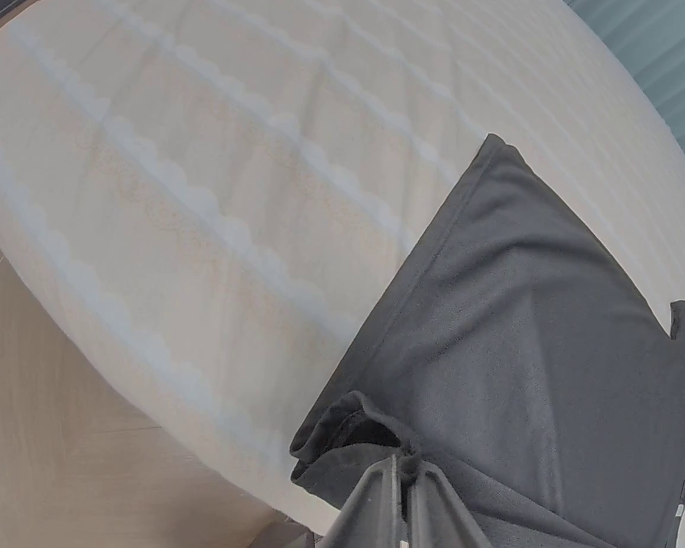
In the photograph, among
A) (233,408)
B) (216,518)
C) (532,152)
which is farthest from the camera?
(216,518)

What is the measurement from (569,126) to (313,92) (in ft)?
1.166

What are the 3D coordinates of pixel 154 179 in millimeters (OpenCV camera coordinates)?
(-114, -58, 174)

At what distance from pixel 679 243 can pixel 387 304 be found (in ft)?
2.169

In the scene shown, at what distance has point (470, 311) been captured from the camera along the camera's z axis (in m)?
0.198

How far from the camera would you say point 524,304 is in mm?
209

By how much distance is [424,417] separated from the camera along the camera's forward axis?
16.8 cm

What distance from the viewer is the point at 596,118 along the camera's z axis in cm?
38.8

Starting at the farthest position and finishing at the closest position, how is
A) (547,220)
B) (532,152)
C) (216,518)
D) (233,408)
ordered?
(216,518), (532,152), (547,220), (233,408)

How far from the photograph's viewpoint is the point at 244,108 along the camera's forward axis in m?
0.203

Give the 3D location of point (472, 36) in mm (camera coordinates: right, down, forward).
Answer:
(155, -324, 332)

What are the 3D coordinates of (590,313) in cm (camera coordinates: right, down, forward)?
(22.9, 3.2, 22.5)

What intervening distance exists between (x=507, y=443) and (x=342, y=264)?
16.6 cm

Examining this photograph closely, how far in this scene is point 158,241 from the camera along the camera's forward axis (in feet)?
0.543

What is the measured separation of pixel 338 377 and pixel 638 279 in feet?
1.324

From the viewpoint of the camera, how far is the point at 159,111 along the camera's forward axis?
187mm

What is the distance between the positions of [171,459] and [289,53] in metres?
0.619

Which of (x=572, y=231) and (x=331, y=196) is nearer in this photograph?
(x=331, y=196)

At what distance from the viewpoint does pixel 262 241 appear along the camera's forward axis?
18.0cm

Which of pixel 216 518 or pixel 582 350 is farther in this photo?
pixel 216 518

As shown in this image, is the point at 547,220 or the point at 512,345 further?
the point at 547,220

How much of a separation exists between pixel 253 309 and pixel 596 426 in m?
0.297

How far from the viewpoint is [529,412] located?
0.181m
